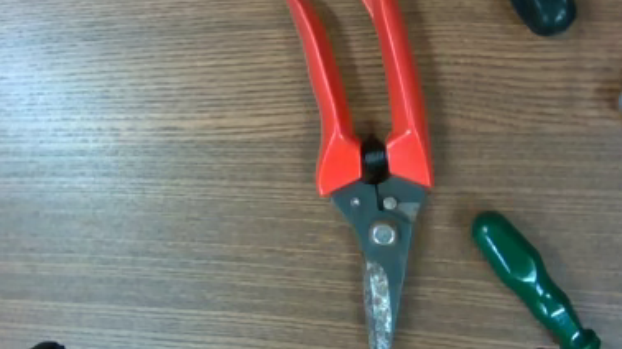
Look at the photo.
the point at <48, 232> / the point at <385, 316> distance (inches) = 6.9
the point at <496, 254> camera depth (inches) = 8.8
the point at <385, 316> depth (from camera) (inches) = 9.3
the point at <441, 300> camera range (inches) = 9.6
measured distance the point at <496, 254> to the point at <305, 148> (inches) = 3.8
